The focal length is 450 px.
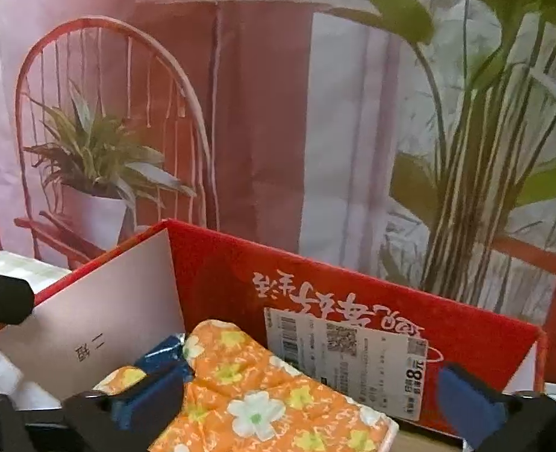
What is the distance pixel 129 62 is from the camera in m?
0.511

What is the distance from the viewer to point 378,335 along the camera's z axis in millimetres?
303

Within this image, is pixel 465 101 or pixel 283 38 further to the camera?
pixel 283 38

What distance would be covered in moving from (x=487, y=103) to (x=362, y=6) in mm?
144

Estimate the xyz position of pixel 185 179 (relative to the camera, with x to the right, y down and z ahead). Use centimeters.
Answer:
(-11.3, -5.7, 54.3)

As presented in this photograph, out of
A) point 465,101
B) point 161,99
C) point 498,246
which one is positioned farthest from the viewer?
point 161,99

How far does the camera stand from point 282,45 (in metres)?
0.424

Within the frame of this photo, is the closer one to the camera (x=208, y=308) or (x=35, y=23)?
(x=208, y=308)

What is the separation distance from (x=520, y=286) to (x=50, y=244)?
0.734 m

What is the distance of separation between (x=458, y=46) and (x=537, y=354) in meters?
0.267

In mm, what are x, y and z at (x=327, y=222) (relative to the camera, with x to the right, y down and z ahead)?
(53, -4, 484)

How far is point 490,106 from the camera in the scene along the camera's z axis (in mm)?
358

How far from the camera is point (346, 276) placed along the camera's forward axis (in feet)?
0.993

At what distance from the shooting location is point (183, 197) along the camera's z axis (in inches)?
21.86

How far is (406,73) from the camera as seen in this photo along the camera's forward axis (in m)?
0.384

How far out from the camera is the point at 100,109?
56.0 cm

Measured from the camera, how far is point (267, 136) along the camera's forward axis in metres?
0.473

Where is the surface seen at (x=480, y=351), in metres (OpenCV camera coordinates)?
(0.133, 0.082, 0.267)

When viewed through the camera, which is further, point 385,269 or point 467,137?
point 385,269

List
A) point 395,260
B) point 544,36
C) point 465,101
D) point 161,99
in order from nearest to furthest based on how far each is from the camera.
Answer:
point 544,36 < point 465,101 < point 395,260 < point 161,99

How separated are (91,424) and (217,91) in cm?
44.1

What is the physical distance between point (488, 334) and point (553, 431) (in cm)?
20.8

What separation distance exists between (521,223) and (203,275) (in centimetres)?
29.6
